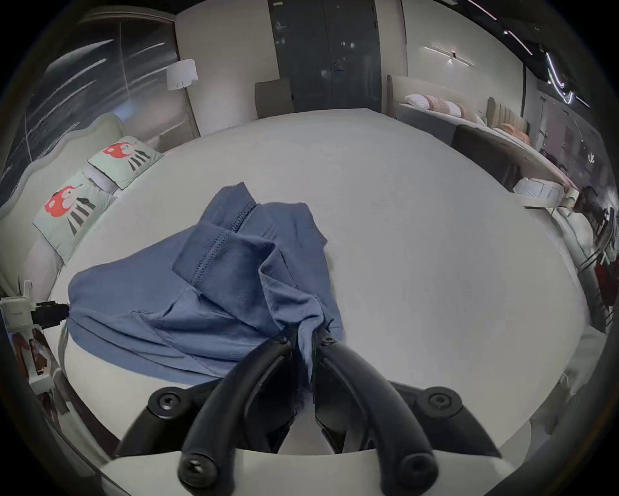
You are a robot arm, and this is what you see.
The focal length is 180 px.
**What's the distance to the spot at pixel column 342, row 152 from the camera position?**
363 mm

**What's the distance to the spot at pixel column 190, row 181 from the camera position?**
372 mm

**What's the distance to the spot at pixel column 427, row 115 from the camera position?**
1360 mm

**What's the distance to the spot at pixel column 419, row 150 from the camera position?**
366 mm

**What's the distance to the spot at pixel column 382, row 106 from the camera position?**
2107 mm

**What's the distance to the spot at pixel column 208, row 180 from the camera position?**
351 mm

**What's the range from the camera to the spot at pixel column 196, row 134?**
2002 mm

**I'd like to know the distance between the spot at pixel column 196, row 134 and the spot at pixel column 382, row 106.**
2814 mm

